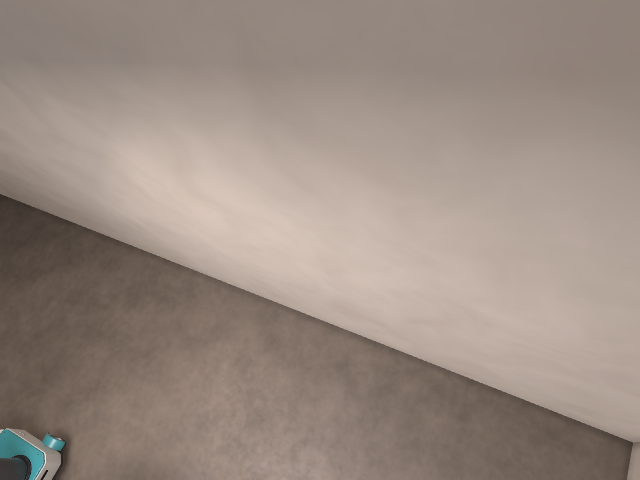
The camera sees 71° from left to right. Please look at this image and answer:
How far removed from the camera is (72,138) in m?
1.794

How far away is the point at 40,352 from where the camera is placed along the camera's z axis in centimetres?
313.3

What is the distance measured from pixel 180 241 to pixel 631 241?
2206 millimetres

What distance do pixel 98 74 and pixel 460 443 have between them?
235.3 centimetres

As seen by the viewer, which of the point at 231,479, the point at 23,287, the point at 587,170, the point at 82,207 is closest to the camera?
the point at 587,170

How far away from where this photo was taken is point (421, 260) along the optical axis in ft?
4.614

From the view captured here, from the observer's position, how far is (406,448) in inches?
96.00

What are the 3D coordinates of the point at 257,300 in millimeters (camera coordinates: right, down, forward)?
(-415, 401, 2998)

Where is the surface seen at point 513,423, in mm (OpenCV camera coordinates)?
(1026, 973, 2396)

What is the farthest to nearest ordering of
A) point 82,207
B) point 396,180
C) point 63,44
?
point 82,207 → point 63,44 → point 396,180

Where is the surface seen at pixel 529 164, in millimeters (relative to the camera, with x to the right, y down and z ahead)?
(384, -138, 829)

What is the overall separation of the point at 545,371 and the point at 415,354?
32.76 inches

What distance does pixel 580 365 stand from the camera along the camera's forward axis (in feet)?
5.328

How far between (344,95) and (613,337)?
1074 mm

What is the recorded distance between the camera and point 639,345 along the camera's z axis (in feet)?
4.218

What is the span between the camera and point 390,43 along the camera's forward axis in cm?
72.1

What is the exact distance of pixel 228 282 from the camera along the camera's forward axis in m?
3.063

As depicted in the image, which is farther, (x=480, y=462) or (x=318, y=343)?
(x=318, y=343)

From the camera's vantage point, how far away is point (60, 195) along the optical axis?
9.452ft

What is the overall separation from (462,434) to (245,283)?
1.515 m

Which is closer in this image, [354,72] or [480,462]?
[354,72]

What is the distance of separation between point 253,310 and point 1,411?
179.9cm

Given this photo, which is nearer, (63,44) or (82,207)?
(63,44)
